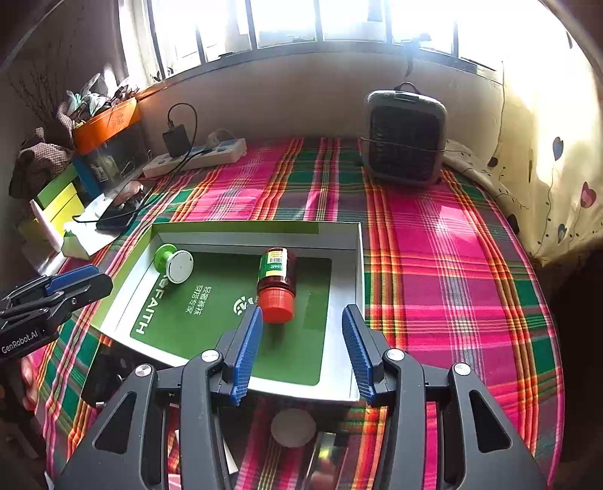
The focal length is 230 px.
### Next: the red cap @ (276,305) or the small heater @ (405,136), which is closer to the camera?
red cap

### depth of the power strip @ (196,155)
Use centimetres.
40.7

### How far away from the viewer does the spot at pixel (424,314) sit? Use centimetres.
17.3

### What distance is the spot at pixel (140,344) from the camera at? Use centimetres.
17.2

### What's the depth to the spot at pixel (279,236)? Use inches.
8.9

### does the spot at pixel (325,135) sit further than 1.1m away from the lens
No.

